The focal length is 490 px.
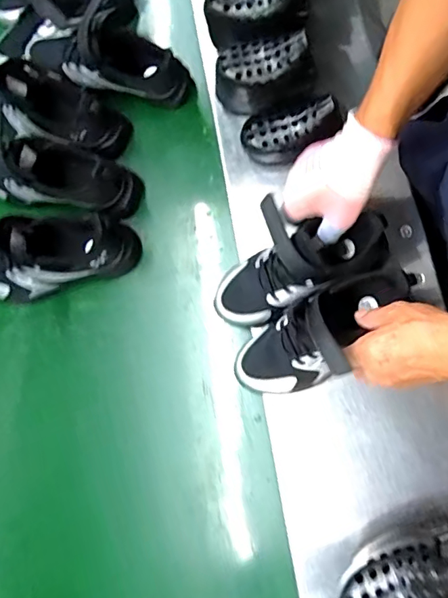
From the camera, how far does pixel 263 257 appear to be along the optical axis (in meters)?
0.560

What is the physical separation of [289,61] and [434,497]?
53.1 cm

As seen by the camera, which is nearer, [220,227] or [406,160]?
[406,160]

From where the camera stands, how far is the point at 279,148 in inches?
23.19

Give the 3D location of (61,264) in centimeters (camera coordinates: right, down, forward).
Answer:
(-18.6, -4.7, 63.2)

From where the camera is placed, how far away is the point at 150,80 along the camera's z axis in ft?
2.140

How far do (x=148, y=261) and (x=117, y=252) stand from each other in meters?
0.055

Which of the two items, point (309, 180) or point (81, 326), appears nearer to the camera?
point (309, 180)

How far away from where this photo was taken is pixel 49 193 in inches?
25.34

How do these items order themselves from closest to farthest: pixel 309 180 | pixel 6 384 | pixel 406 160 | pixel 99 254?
pixel 309 180
pixel 406 160
pixel 99 254
pixel 6 384

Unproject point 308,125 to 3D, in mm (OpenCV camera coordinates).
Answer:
(108, -215, 571)

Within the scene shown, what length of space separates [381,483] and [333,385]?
0.390 ft

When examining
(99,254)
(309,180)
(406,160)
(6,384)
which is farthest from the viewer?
(6,384)

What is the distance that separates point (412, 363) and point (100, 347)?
429 mm

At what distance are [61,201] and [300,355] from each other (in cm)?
37.4

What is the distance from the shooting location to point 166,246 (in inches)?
26.86

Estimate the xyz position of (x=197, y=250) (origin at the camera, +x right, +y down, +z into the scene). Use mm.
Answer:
(-26, -69, 668)

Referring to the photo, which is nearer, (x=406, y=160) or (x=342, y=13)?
(x=406, y=160)

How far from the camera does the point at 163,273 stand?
2.201 ft

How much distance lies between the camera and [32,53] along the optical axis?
0.686 metres

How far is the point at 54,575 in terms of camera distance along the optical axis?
2.184ft

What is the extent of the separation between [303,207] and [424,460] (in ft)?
1.042

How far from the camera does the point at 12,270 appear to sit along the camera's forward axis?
656 mm
